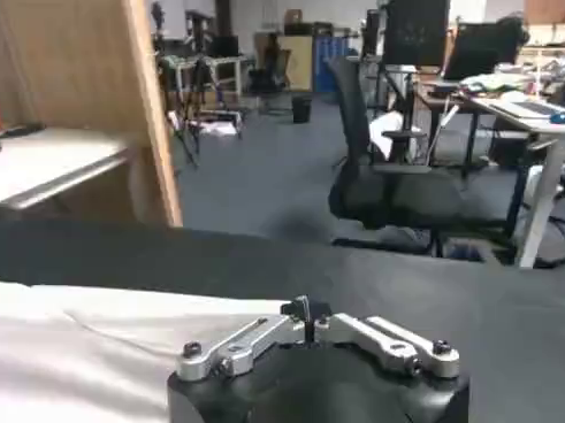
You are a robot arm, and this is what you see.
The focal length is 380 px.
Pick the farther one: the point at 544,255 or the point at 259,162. That would be the point at 259,162.
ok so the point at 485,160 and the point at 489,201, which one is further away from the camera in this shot My answer is the point at 485,160.
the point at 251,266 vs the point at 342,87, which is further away The point at 342,87 is further away.
